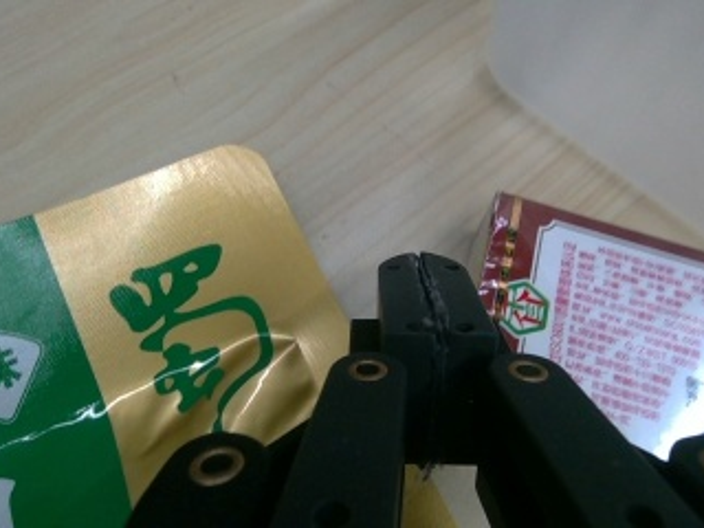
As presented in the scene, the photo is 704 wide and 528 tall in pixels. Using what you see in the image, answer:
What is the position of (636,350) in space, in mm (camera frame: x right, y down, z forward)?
(63, 19, 101)

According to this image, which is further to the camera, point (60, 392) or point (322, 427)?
point (60, 392)

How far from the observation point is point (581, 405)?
6.1cm

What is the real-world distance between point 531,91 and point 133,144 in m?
0.13

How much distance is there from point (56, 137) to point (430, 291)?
0.427ft

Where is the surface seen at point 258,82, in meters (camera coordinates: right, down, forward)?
(-0.031, -0.060, 0.160)

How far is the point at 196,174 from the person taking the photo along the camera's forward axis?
5.27 inches

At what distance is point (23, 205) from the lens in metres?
0.14

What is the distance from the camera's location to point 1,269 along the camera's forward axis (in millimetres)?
118

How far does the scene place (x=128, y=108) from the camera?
0.509 ft

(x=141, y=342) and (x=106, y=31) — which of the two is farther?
(x=106, y=31)

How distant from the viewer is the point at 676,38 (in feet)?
0.57

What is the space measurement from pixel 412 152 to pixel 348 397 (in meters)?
0.10

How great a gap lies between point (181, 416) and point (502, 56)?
153mm

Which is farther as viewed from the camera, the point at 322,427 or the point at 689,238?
the point at 689,238

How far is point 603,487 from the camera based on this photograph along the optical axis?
48 mm

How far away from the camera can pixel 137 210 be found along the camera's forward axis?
0.13m
